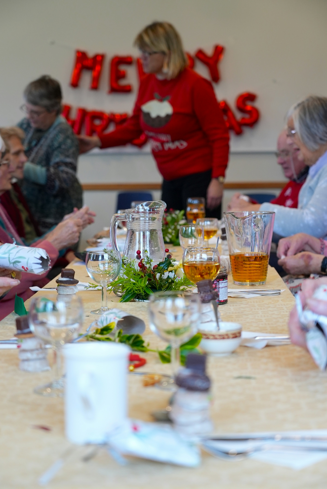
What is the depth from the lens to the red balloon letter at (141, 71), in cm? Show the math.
Edges: (137, 58), (141, 81)
True size across the view: about 14.8 cm
Size in the image = sqrt((141 - 137)^2 + (81 - 58)^2) = 23 px
Focal length: about 1240 px
Depth = focal length * true size / size in the image = 1240 * 14.8 / 23 = 797.9 cm
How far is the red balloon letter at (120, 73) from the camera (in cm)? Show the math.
Edges: (122, 56), (120, 92)
True size across the view: about 23.0 cm
Size in the image = sqrt((122 - 120)^2 + (92 - 56)^2) = 36 px
Depth = focal length * true size / size in the image = 1240 * 23.0 / 36 = 792.2 cm
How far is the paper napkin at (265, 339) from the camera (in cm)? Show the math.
Edges: (241, 339), (290, 343)
True size across the view: about 10.6 cm
Size in the image = sqrt((290 - 241)^2 + (343 - 339)^2) = 49 px
Depth = focal length * true size / size in the image = 1240 * 10.6 / 49 = 268.2 cm
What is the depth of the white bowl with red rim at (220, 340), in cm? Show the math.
Edges: (198, 331), (241, 331)
True size across the view: about 8.9 cm
Size in the image = 241 - 198 = 43 px
Depth = focal length * true size / size in the image = 1240 * 8.9 / 43 = 256.7 cm
